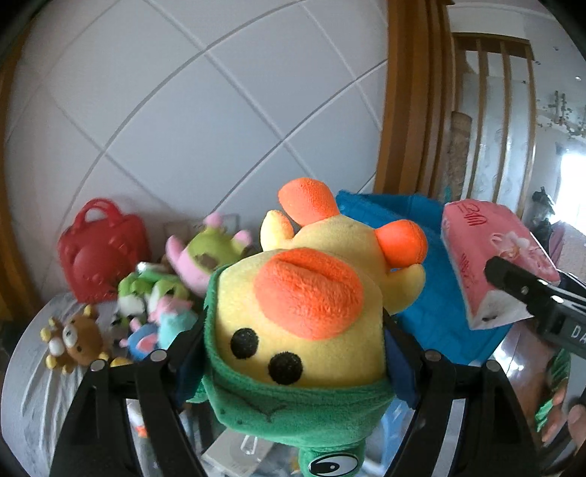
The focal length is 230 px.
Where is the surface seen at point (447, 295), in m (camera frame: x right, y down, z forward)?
(0.297, 0.107, 0.365)

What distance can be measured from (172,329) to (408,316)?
0.474 metres

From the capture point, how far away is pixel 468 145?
1.053m

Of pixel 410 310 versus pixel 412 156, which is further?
pixel 412 156

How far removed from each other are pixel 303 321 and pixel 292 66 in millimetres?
848

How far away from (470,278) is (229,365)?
169mm

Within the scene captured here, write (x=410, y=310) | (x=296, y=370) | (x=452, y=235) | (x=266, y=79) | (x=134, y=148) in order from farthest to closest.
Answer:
(x=266, y=79), (x=134, y=148), (x=410, y=310), (x=452, y=235), (x=296, y=370)

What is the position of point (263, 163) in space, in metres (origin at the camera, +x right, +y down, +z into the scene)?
(-0.100, -0.254, 0.759)

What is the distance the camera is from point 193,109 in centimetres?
57.3

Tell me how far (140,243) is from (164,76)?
494 mm

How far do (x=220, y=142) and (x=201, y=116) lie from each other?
4.17 inches

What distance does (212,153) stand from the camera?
662mm

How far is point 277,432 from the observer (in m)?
0.067

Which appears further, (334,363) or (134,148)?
(134,148)

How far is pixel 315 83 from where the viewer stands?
710 mm

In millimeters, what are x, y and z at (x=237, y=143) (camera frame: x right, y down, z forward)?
(-178, -306, 688)

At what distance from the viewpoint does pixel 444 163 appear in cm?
105.8

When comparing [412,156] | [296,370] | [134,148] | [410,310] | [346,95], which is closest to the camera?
[296,370]

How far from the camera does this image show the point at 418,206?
812 mm

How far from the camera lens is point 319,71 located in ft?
2.282

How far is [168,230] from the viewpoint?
2.237ft

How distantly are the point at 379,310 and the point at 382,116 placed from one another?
42.54 inches

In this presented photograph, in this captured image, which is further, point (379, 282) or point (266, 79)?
point (266, 79)
